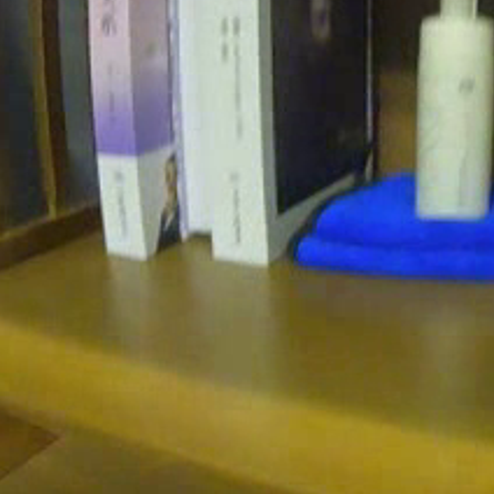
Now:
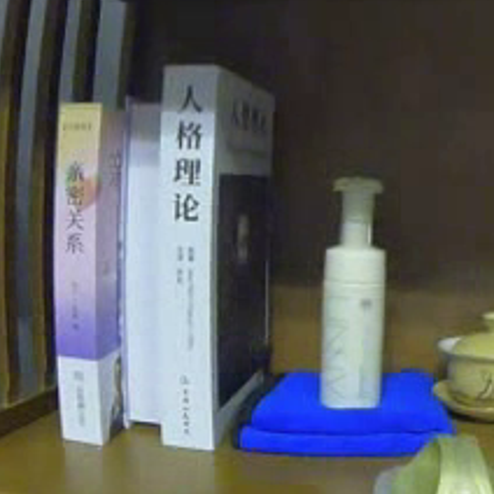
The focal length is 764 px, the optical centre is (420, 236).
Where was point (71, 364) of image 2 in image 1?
[110, 165]
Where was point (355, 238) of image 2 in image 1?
[455, 9]
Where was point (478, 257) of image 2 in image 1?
out of view
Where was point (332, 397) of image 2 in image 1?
[425, 203]
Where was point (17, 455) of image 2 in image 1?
[55, 273]
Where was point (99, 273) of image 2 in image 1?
[137, 57]
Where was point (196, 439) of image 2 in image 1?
[249, 250]
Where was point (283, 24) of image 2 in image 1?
out of view
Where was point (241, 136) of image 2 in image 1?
out of view
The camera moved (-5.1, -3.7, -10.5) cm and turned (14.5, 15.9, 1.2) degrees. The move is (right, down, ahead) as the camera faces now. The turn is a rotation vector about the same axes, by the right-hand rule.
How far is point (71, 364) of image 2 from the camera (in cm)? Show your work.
Same point in image 1: (110, 165)
Lens distortion: too large to triangulate
Depth by eye ≈ 43.1 cm
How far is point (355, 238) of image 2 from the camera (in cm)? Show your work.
Same point in image 1: (455, 9)
Lens distortion: too large to triangulate
Depth by eye ≈ 53.0 cm
